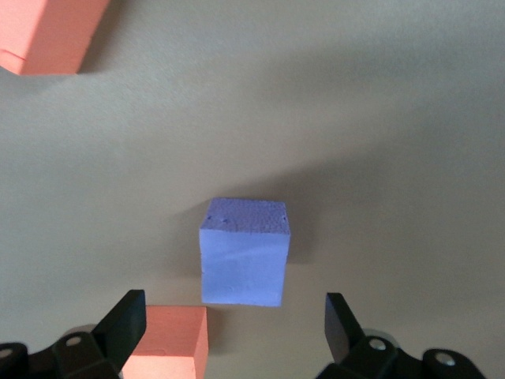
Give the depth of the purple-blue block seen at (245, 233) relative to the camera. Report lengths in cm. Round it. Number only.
21

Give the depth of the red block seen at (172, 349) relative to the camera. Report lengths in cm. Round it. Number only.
25

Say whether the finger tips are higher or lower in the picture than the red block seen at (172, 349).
higher

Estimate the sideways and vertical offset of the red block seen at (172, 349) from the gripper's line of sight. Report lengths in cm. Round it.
left: 6 and down: 8

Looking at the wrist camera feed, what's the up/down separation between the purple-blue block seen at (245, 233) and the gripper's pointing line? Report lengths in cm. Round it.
up: 3

